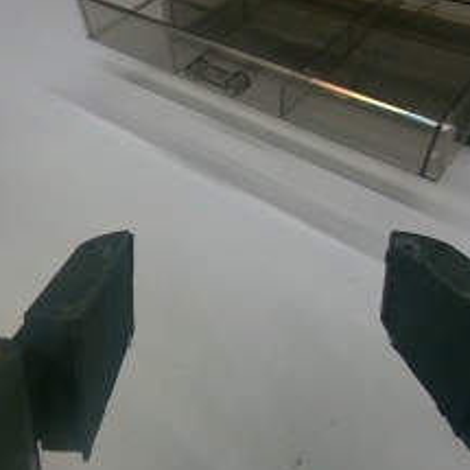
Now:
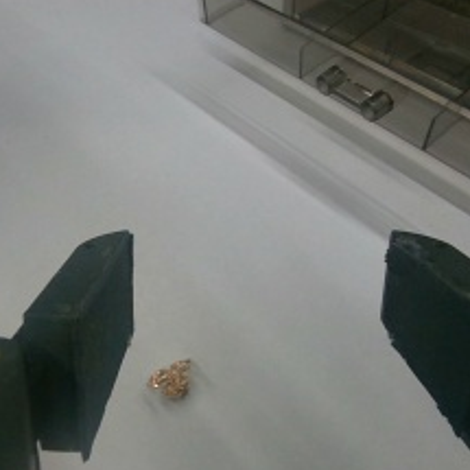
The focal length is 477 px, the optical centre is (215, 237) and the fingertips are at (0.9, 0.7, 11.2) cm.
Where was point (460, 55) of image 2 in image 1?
[309, 43]
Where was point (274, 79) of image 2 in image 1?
[161, 84]
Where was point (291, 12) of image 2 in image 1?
[169, 21]
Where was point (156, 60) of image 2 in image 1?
[51, 77]
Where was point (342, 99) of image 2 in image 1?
[208, 83]
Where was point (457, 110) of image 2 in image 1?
[298, 76]
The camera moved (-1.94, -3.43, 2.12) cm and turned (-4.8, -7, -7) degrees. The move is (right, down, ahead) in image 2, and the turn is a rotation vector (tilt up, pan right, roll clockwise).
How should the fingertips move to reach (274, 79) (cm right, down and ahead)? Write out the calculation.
In image 1: (161, 84)
Lens distortion: small
Without the rotation = (161, 84) rotated by (4.8, 7, 7) degrees = (241, 37)
Disparity in y = 37 - 79 = -42 px
Pixels from centre = 37 - 237 = -200 px
Depth = (focal length * move down - pixels from centre * move ahead) / disparity = (477 * (-3.43) - (-200) * 2.12) / (-42) = (-1636.11 - (-424)) / (-42) = -1212.11 / (-42) = 28.9 cm
Right of the camera = (x - centre x) * depth / focal length = (274 - 215) * 28.9 / 477 = 3.6 cm
Down from the camera = (y - centre y) * depth / focal length = (79 - 237) * 28.9 / 477 = -9.6 cm
Offset = (right, down, depth) - fingertips = (3.6, -9.6, 28.9) - (0.9, 0.7, 11.2) = (2.7, -10.3, 17.7) cm
Between the fingers? no
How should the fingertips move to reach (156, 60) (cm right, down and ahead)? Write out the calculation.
In image 1: (51, 77)
Lens distortion: small
Without the rotation = (51, 77) rotated by (4.8, 7, 7) degrees = (132, 22)
Disparity in y = 22 - 60 = -38 px
Pixels from centre = 22 - 237 = -215 px
Depth = (focal length * move down - pixels from centre * move ahead) / disparity = (477 * (-3.43) - (-215) * 2.12) / (-38) = (-1636.11 - (-455.8)) / (-38) = -1180.31 / (-38) = 31.1 cm
Right of the camera = (x - centre x) * depth / focal length = (156 - 215) * 31.1 / 477 = -3.8 cm
Down from the camera = (y - centre y) * depth / focal length = (60 - 237) * 31.1 / 477 = -11.5 cm
Offset = (right, down, depth) - fingertips = (-3.8, -11.5, 31.1) - (0.9, 0.7, 11.2) = (-4.7, -12.2, 19.9) cm
Between the fingers? no
